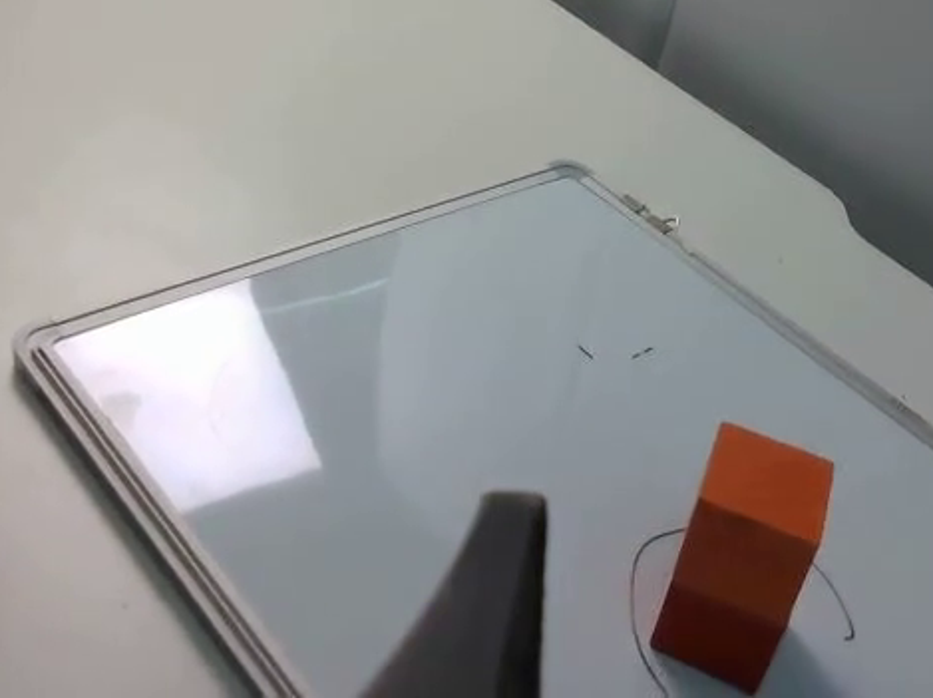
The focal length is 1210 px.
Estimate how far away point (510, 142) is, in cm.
87.7
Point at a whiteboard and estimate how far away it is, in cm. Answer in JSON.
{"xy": [315, 408], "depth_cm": 61.5}
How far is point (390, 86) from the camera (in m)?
0.909
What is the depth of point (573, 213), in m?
0.808
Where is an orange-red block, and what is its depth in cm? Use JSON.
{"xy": [752, 539], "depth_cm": 47.2}
